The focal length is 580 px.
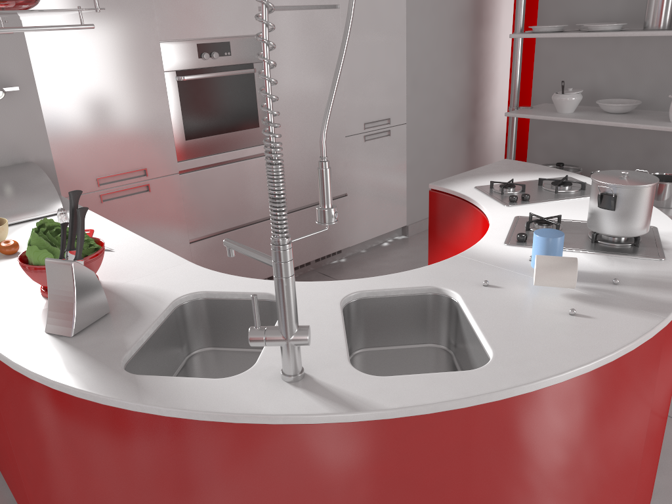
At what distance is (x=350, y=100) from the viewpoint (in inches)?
148

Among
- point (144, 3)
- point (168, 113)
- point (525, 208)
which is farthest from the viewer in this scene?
point (168, 113)

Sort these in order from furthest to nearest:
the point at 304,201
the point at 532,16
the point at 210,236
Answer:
the point at 532,16
the point at 304,201
the point at 210,236

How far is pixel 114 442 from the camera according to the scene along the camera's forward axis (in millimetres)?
1223

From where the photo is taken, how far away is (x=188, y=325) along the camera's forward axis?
5.38 ft

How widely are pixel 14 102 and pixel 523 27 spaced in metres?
3.22

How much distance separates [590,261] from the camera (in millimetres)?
1699

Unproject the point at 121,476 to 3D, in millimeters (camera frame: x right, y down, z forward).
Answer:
(-465, 486, 1259)

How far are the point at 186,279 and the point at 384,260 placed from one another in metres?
2.47

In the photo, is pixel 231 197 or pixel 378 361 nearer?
pixel 378 361

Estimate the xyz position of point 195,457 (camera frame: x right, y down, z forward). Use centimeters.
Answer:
(-28, 41, 117)

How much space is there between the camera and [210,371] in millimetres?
1582

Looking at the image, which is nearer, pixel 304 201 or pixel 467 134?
pixel 304 201

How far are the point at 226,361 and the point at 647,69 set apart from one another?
11.6 feet

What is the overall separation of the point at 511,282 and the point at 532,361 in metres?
0.40

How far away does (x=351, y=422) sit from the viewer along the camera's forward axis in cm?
110

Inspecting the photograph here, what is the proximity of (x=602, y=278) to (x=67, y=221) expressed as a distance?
1904 millimetres

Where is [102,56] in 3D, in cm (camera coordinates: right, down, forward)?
(-107, -89, 266)

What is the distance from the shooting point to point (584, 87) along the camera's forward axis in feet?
13.6

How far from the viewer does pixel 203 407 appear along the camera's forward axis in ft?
3.71

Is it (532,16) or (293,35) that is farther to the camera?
(532,16)

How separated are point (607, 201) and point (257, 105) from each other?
2.11 metres

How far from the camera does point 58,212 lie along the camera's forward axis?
2243 millimetres
